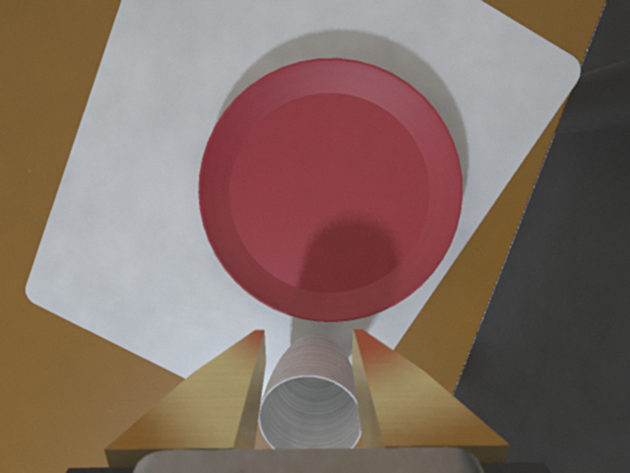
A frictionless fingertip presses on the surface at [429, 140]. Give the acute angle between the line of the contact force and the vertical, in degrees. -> Around 31°
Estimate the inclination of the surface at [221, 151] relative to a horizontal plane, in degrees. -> Around 32°
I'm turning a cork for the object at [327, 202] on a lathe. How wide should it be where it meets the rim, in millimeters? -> Around 227mm
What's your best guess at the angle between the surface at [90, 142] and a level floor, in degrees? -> Around 0°
